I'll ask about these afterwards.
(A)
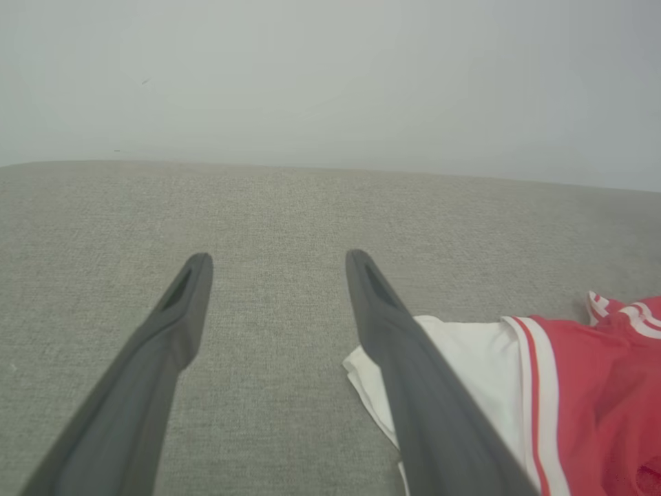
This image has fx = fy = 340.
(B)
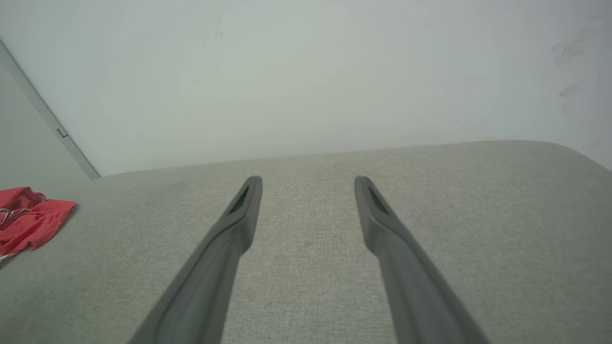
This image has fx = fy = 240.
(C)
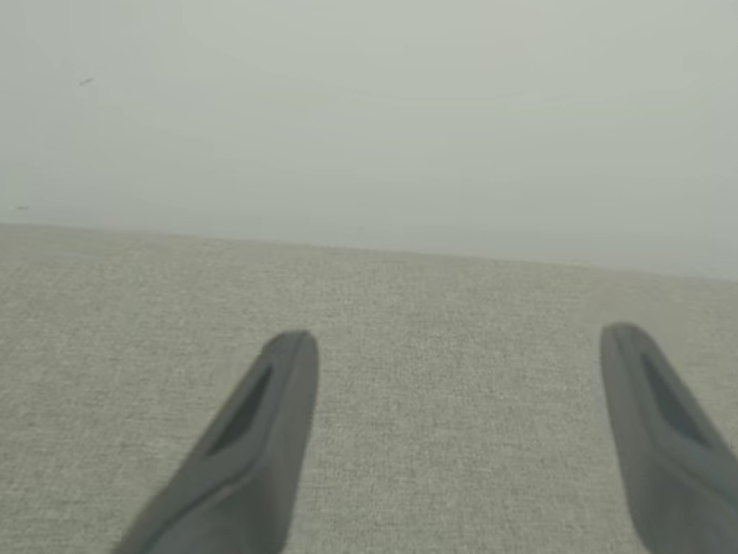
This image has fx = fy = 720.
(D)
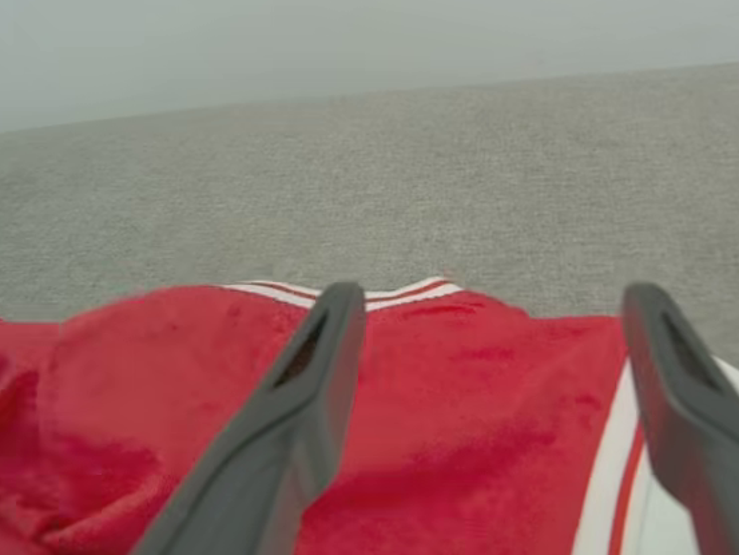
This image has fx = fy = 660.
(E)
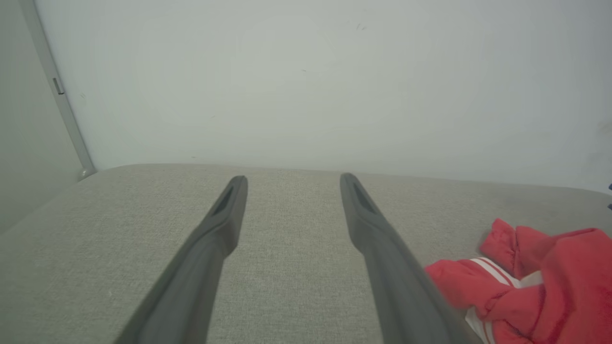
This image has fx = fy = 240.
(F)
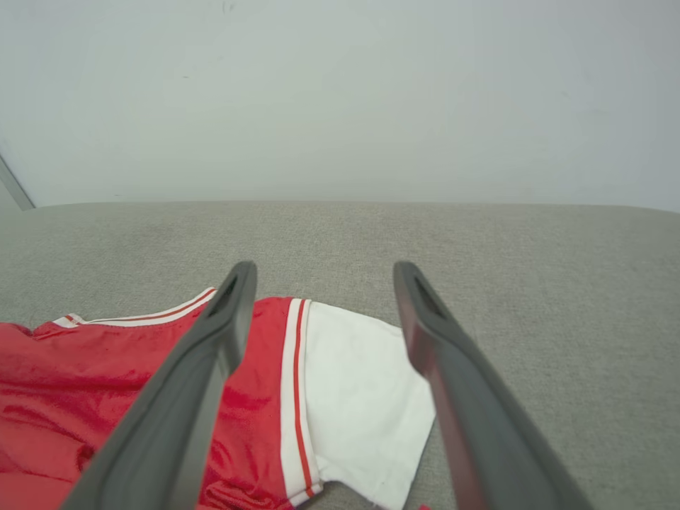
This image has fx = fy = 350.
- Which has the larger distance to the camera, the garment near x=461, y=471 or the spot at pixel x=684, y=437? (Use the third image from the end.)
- It's the garment near x=461, y=471.
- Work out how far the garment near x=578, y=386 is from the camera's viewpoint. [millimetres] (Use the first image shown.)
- The camera is 189 millimetres from the garment near x=578, y=386.
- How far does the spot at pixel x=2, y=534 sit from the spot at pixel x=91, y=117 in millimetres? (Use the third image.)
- 409 millimetres
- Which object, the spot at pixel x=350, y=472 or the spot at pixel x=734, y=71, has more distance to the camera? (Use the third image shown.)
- It's the spot at pixel x=734, y=71.
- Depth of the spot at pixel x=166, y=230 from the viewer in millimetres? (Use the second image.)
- It's 334 millimetres away.
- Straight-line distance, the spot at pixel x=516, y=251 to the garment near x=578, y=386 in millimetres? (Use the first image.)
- Roughly 145 millimetres in a straight line.
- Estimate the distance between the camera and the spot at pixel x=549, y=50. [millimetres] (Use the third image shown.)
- The depth is 546 millimetres.
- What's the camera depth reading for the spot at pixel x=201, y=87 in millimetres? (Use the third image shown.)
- Depth: 577 millimetres.
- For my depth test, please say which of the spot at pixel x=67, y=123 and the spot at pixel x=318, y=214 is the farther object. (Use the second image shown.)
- It would be the spot at pixel x=67, y=123.
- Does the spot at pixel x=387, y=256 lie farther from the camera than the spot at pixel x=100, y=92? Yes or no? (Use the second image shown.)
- No
